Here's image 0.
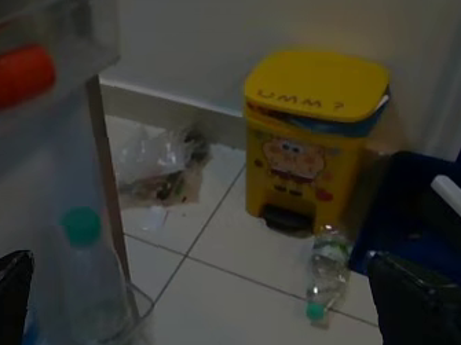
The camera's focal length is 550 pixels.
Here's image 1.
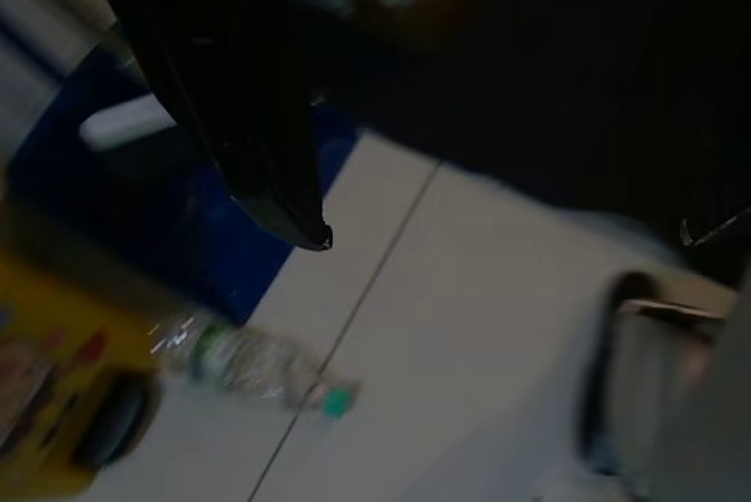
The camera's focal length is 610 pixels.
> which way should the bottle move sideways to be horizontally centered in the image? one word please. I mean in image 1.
right
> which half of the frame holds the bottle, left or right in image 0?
left
